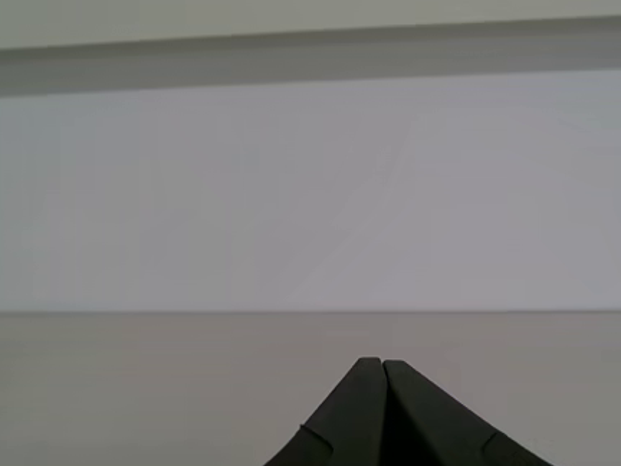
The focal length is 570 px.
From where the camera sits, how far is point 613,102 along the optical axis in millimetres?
469

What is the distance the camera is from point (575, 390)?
44.0cm

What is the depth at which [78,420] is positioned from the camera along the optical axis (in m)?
0.47

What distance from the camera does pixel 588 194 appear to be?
49.8 centimetres

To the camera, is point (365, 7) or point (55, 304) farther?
point (55, 304)

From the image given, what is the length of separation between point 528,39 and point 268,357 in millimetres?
346

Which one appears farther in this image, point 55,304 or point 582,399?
point 55,304

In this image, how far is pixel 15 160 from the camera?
539 mm

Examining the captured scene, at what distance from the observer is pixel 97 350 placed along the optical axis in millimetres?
554

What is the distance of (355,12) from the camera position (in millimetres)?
430

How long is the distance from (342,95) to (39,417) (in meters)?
0.37

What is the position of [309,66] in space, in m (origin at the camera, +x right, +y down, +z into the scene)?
(0.000, -0.136, 0.477)

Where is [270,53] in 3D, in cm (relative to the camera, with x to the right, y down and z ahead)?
(-3.2, -14.5, 47.2)

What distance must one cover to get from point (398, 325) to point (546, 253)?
0.15 meters

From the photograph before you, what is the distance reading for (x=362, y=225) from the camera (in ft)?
1.73

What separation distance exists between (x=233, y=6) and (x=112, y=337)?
33.5cm

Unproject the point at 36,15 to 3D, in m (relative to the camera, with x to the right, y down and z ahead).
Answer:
(-0.211, -0.167, 0.451)

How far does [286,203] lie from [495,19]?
0.23 meters

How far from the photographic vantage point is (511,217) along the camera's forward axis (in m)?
0.51

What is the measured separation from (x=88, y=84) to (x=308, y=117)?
0.633ft
